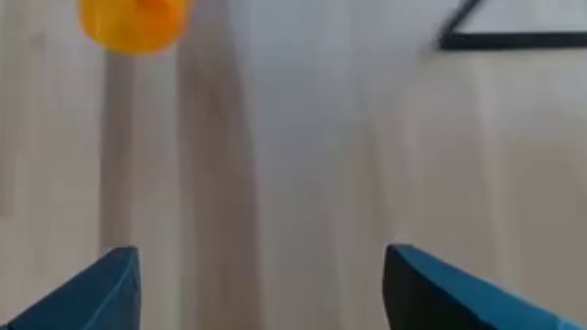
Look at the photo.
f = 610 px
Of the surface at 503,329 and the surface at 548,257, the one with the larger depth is the surface at 548,257.
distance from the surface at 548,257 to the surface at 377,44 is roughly 15.8 cm
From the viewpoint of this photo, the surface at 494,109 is 38.3 cm away.
